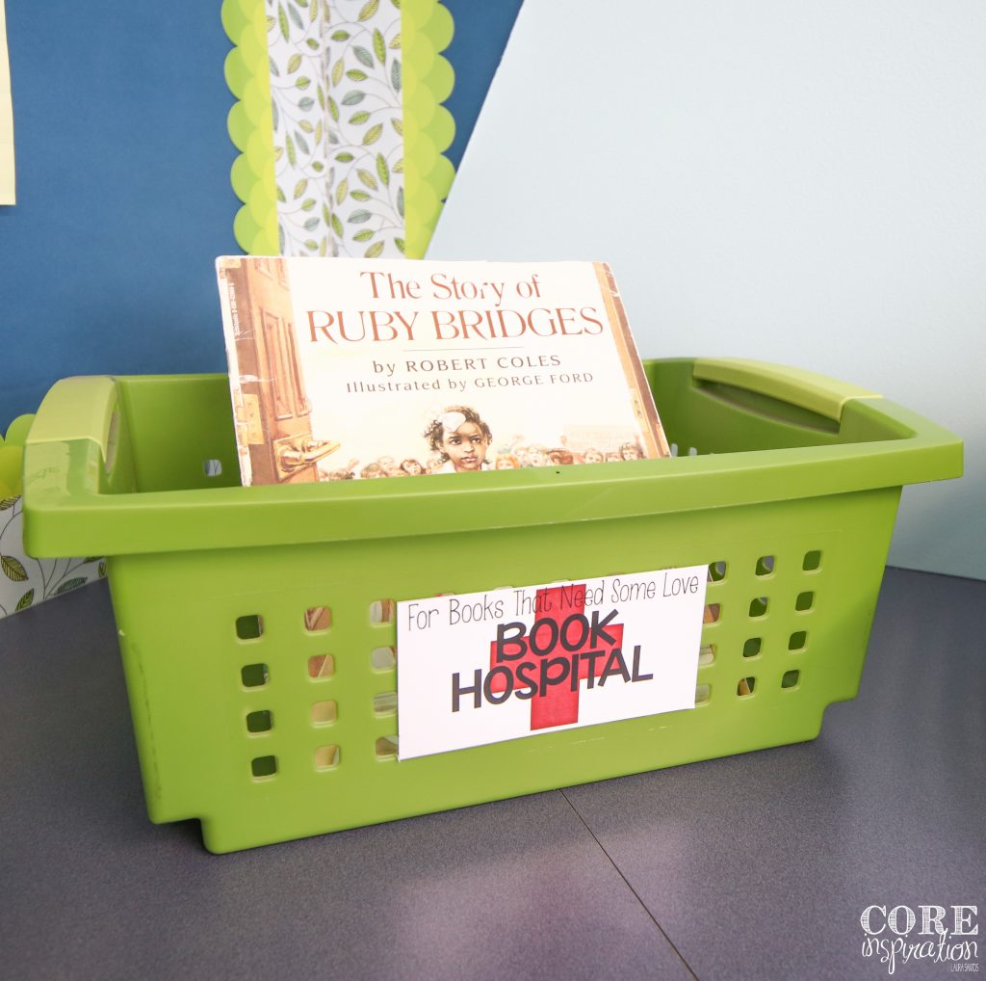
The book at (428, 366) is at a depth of 55.8cm.
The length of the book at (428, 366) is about 20.7cm.
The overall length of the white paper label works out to 13.2cm.
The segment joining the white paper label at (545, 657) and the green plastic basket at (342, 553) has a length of 10.2cm.
